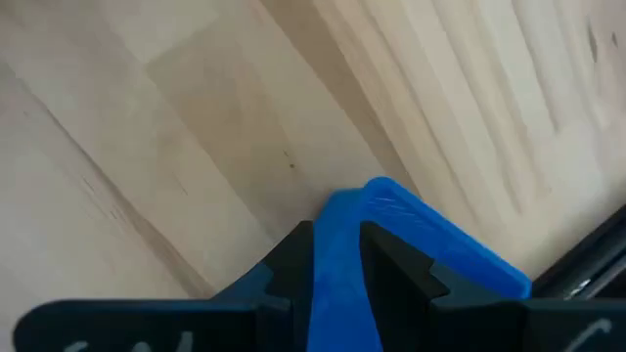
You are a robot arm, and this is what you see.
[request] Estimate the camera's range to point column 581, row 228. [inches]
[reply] 10
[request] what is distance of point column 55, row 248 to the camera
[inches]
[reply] 6
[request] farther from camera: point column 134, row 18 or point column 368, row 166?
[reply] point column 368, row 166
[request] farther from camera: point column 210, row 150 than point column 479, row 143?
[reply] No.
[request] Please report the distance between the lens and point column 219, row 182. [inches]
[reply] 7
